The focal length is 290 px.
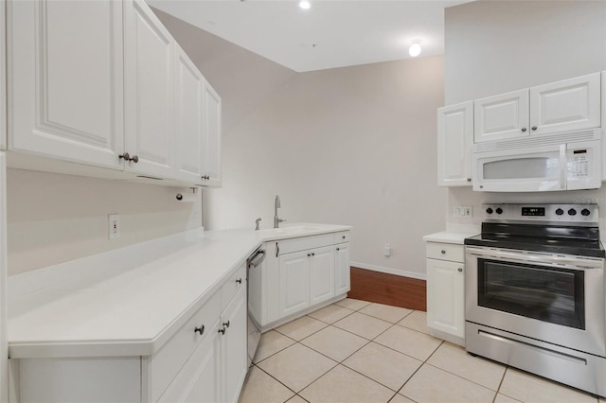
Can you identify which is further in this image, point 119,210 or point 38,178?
point 119,210

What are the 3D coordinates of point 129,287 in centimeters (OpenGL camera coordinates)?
(-68, -34, -113)

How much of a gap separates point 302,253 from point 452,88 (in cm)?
216

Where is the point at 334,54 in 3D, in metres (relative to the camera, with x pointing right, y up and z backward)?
(0.43, 1.99, -3.91)

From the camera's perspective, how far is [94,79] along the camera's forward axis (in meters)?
0.99

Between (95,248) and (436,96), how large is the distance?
13.8 feet

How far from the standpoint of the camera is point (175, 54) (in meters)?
1.64

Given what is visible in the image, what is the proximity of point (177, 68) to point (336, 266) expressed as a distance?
243 cm

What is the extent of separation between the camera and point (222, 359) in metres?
1.32

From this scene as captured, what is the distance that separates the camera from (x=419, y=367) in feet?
6.81

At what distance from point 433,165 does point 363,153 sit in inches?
44.1

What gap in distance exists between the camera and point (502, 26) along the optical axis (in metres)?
2.60

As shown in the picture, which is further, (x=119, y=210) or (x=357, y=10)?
(x=357, y=10)

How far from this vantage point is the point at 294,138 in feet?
18.0

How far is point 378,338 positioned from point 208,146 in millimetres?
2141

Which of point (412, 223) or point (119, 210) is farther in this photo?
point (412, 223)

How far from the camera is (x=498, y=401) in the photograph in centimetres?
172

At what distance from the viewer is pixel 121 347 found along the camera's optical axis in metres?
0.72

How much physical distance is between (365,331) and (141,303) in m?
2.17

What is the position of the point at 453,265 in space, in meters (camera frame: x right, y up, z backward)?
(1.21, -0.52, -2.34)

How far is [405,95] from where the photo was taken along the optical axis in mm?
4262

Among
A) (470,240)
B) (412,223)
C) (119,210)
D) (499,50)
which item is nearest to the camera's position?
(119,210)

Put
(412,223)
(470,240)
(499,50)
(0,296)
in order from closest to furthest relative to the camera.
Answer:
(0,296) < (470,240) < (499,50) < (412,223)
